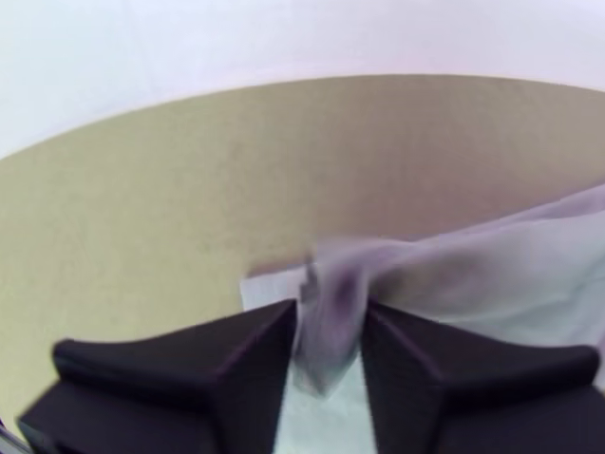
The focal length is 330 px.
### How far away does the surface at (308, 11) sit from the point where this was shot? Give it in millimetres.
220 mm

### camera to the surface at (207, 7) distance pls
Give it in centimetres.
19.6 cm

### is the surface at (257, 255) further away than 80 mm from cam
Yes

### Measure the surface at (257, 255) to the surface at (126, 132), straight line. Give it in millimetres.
160 mm

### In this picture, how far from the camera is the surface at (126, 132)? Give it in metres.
0.242 m

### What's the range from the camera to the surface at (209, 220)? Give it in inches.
8.3 in

